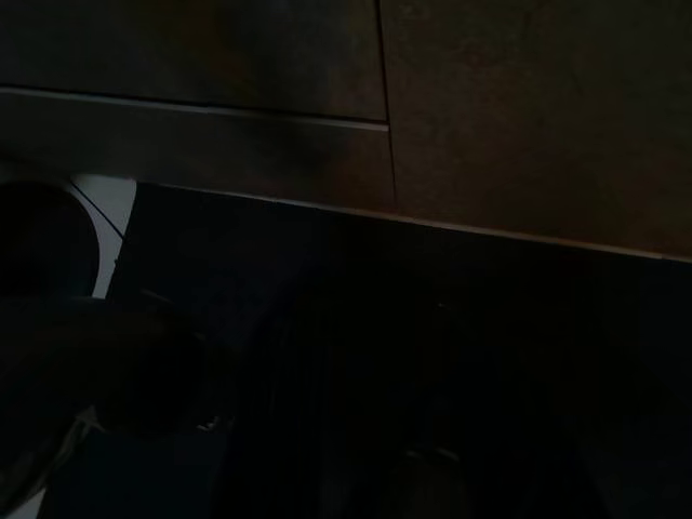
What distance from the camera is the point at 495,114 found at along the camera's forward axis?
30.0 cm

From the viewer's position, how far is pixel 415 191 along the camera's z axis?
48.7 cm

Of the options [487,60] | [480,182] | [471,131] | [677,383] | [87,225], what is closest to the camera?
[487,60]

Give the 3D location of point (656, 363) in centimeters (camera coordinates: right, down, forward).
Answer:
(40.3, 14.6, 54.8)

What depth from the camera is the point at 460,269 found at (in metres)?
0.615

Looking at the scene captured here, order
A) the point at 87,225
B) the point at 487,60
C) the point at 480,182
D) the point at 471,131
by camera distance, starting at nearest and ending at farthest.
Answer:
1. the point at 487,60
2. the point at 471,131
3. the point at 480,182
4. the point at 87,225

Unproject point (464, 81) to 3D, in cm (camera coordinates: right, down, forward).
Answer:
(7.6, -10.6, 27.1)

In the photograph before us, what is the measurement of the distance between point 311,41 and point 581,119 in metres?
0.183

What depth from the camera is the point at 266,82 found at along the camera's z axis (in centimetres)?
32.1

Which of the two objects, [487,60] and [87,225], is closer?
[487,60]

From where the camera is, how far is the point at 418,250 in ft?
2.061

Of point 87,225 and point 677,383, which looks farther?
point 87,225

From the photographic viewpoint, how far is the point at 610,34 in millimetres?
212

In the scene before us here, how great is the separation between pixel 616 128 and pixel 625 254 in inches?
14.21

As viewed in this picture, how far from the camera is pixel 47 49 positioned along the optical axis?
0.334 meters

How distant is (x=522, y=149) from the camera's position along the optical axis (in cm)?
34.1

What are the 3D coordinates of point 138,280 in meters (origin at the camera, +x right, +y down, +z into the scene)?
(-0.344, 0.051, 0.731)

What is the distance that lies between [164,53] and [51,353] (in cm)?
21.4

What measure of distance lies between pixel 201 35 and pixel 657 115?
291 millimetres

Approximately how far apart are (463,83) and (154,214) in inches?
24.22

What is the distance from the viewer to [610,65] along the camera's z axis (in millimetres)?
232

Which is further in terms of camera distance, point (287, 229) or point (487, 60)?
point (287, 229)

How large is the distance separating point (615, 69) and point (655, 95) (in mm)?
36
